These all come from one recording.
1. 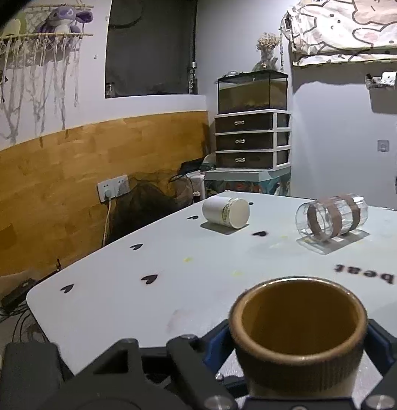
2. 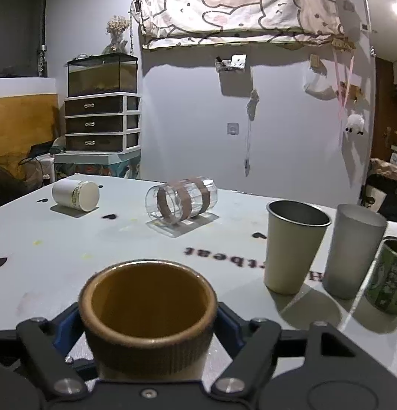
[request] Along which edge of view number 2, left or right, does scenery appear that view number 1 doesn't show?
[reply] right
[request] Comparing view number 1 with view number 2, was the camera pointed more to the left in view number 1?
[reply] yes
